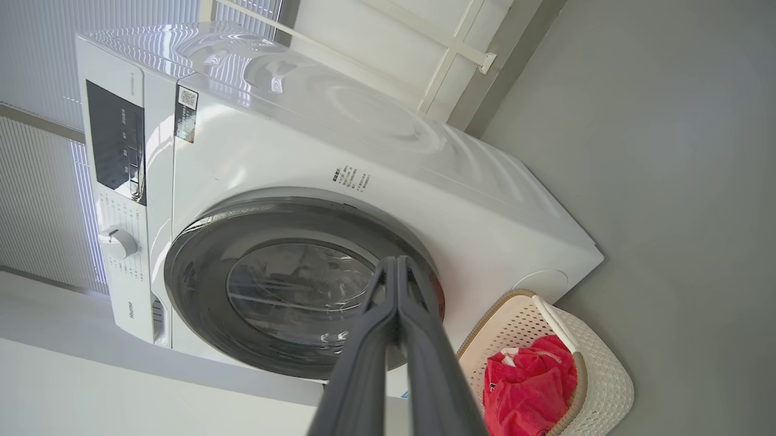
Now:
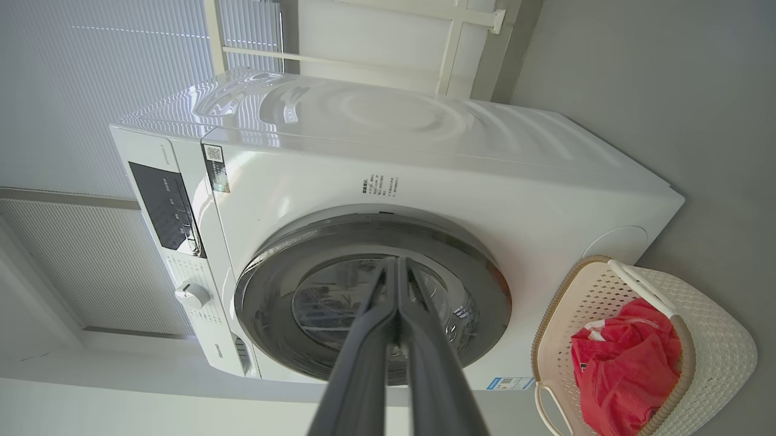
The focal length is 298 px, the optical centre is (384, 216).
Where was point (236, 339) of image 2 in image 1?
[154, 301]
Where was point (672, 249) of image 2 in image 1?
[585, 298]
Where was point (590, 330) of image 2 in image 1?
[505, 355]
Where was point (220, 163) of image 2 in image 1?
[192, 110]
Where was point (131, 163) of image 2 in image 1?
[89, 82]
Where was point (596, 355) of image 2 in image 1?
[506, 378]
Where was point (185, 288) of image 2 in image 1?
[112, 233]
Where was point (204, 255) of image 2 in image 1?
[143, 202]
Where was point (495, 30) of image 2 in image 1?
[482, 70]
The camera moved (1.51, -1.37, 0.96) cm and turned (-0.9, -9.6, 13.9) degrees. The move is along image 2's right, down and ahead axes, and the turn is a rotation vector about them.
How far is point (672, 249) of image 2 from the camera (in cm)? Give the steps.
Match in image 1: (585, 298)
Lens distortion: too large to triangulate
Estimated depth ≈ 44.2 cm
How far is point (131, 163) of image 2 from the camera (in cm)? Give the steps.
Match in image 1: (89, 82)
Lens distortion: too large to triangulate
Estimated depth ≈ 41.1 cm
